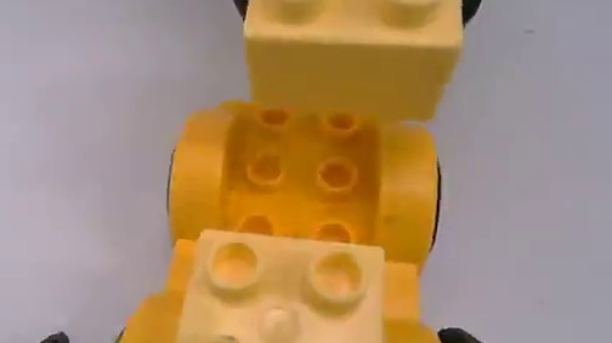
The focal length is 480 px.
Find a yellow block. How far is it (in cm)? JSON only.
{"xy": [355, 28], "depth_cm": 7.1}
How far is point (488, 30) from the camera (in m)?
0.165
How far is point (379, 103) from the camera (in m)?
0.078
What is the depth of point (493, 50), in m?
0.159
